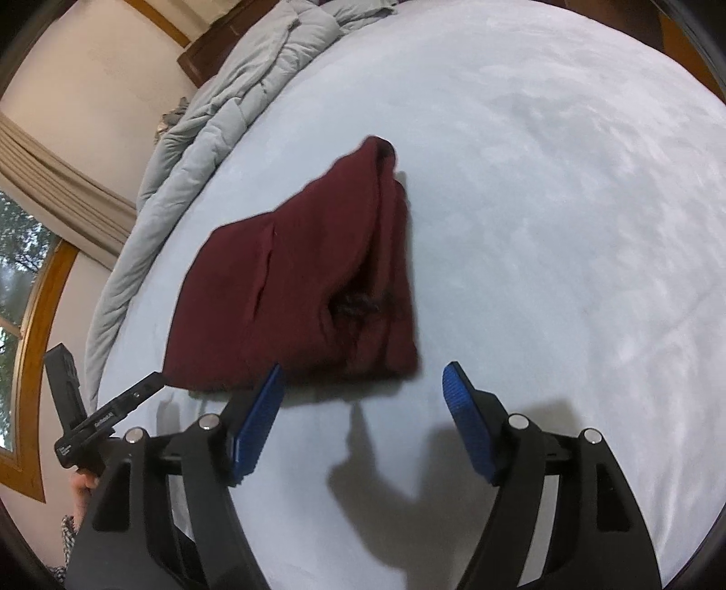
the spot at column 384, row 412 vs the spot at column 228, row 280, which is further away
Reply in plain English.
Of the spot at column 384, row 412 and the spot at column 228, row 280, the camera is farther from the spot at column 228, row 280.
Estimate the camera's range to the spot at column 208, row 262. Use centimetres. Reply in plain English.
From the viewpoint of this photo, the spot at column 208, row 262 is 27.3 cm away.
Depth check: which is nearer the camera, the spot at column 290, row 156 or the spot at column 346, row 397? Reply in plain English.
Between the spot at column 290, row 156 and the spot at column 346, row 397, the one more in the foreground is the spot at column 346, row 397.
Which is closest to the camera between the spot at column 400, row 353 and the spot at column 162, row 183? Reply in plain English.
Measured from the camera, the closer of the spot at column 400, row 353 and the spot at column 162, row 183 is the spot at column 400, row 353.
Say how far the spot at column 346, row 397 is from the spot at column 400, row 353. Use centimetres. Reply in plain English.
The spot at column 400, row 353 lies at a distance from the spot at column 346, row 397 of about 5.8 cm.
